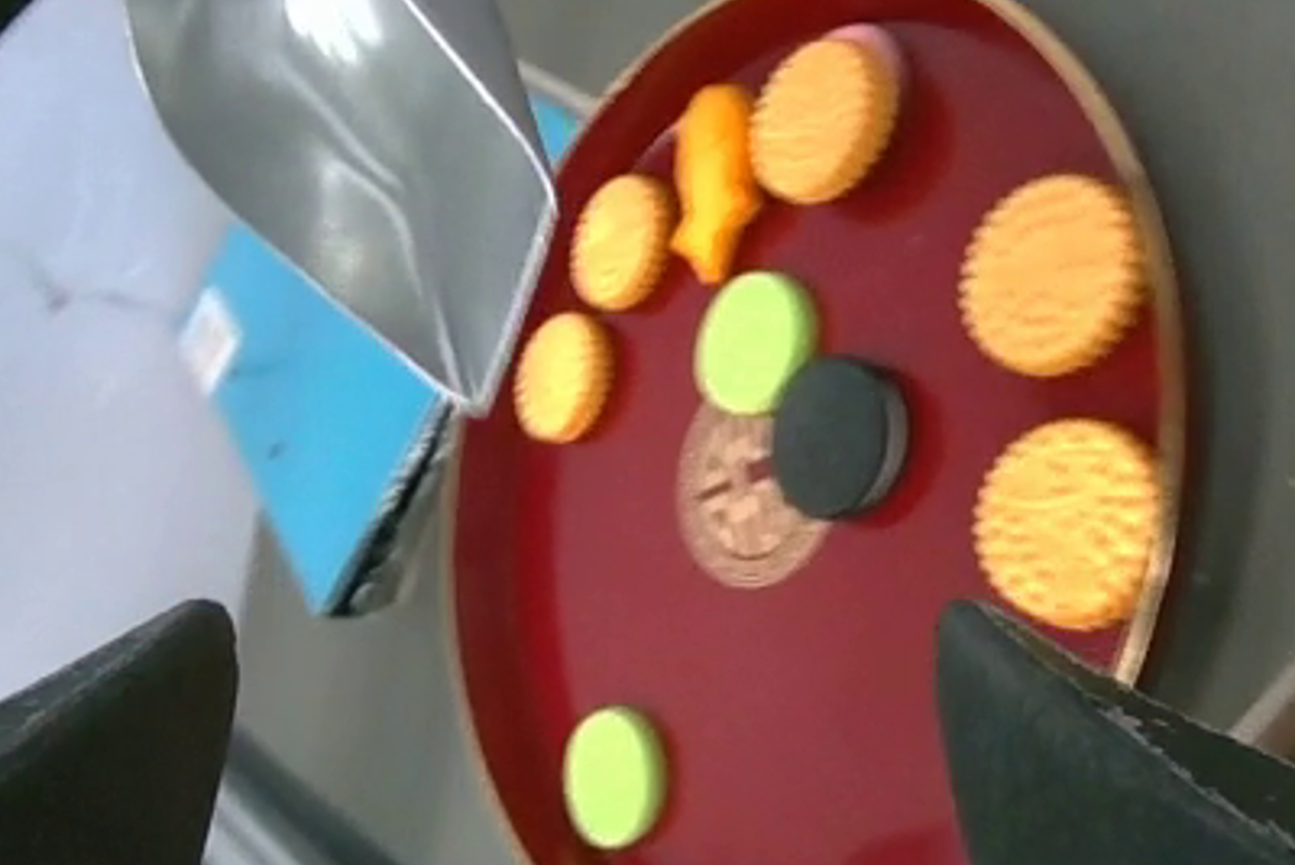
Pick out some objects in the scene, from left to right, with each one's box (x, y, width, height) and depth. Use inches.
- blue box: [181, 78, 399, 538]; 22.7 in
- orange round cracker: [515, 311, 100, 133]; 18.3 in
- green round disc: [563, 706, 104, 143]; 16.3 in
- orange round cracker: [570, 175, 103, 136]; 17.6 in
- orange toy figure: [670, 84, 91, 201]; 15.8 in
- brown round cookie: [677, 405, 149, 185]; 15.5 in
- green round disc: [696, 272, 120, 143]; 15.3 in
- brown round cookie: [751, 36, 152, 168]; 14.3 in
- black round disc: [771, 356, 135, 166]; 13.6 in
- brown round cookie: [958, 175, 188, 204]; 11.8 in
- brown round cookie: [974, 418, 188, 214]; 11.3 in

